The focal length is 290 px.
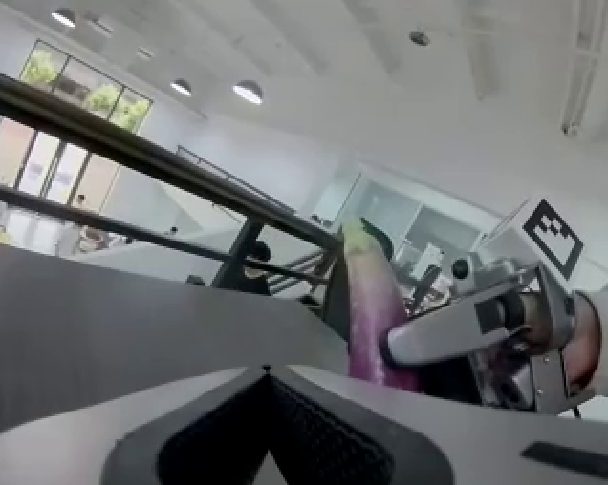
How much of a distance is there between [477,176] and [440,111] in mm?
1153

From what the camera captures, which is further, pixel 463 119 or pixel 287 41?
pixel 287 41

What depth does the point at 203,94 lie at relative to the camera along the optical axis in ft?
22.225

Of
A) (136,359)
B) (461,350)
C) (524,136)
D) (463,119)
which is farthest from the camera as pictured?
(463,119)

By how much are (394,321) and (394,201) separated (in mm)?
5946

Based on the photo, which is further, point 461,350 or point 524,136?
point 524,136

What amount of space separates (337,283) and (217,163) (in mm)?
6077

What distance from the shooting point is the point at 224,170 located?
6.256m

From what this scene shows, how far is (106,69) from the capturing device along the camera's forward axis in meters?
5.595

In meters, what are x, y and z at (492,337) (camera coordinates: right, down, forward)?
(0.125, 0.063, 0.173)

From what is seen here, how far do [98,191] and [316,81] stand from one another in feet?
22.145

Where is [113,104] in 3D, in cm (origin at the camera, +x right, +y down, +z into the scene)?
(-502.2, -370.5, 617.2)

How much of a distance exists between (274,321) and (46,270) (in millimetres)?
576

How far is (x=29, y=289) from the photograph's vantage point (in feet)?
1.108

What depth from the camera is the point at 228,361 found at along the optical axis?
0.509 meters

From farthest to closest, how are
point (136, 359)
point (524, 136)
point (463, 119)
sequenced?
point (463, 119) > point (524, 136) > point (136, 359)

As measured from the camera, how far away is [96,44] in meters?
4.728

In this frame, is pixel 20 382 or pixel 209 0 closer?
pixel 20 382

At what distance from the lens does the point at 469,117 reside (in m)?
3.597

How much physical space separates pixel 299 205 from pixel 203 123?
12.982 feet

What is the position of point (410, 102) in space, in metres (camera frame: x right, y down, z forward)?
(1.702, -2.162, 4.133)

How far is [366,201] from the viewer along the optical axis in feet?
19.906

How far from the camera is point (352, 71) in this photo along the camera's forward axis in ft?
15.439
